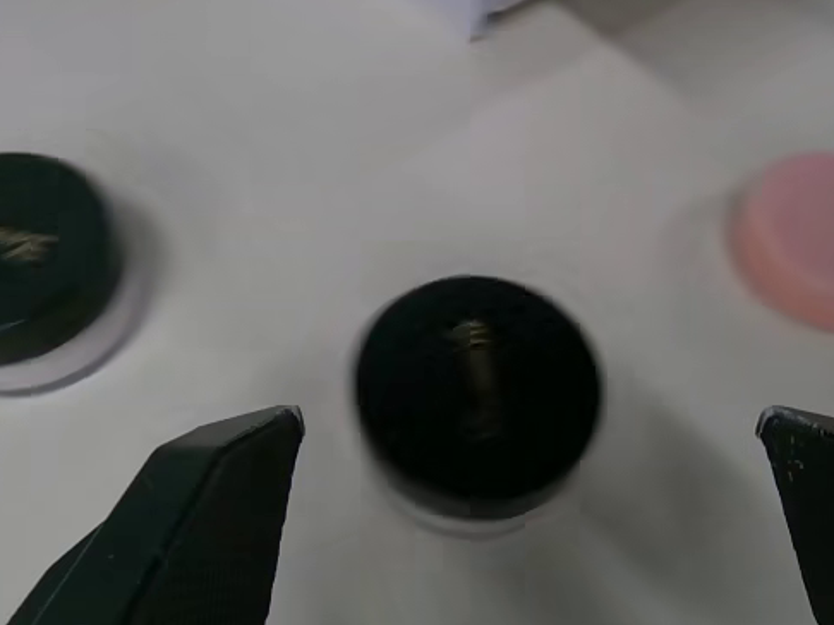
distance camera the compact at (476, 373)
(in cm)
Answer: Close to 13.7cm.
The compact at (476, 373): how wide, in cm?
Answer: 5.1cm or so.
